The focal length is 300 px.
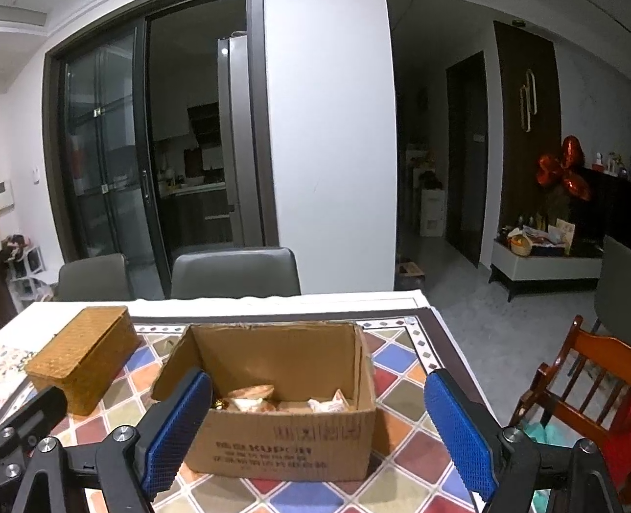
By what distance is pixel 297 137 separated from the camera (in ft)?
4.35

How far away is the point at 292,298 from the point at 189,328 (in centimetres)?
40.0

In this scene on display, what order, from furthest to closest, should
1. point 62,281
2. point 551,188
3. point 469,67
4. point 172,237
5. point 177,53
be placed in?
1. point 172,237
2. point 177,53
3. point 469,67
4. point 551,188
5. point 62,281

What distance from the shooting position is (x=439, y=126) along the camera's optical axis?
3.23m

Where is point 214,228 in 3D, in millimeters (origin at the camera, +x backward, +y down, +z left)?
(-3458, -352, 1198)

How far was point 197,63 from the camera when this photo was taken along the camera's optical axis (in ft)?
9.55

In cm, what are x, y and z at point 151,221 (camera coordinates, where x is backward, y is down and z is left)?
(-156.3, -22.3, 95.1)

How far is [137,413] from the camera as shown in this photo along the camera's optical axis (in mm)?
391

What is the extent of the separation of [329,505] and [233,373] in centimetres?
22.8

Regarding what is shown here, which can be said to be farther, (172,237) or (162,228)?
(172,237)

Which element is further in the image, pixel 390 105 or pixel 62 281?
pixel 390 105

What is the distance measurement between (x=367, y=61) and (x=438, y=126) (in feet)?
8.29

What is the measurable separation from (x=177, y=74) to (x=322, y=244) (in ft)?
10.37

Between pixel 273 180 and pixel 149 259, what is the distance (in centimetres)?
96.3

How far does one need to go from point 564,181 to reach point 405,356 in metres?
2.37

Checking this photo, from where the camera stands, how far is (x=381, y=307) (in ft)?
2.26

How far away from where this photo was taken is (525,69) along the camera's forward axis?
64.90 inches

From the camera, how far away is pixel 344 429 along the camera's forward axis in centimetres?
24.2

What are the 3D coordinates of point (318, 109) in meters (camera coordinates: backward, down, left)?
(-1.278, -0.677, -0.012)

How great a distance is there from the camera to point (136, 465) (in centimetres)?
5.6

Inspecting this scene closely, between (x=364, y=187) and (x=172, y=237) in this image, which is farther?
(x=172, y=237)

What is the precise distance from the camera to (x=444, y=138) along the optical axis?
3163 millimetres

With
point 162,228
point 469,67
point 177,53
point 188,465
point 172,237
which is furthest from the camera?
point 172,237
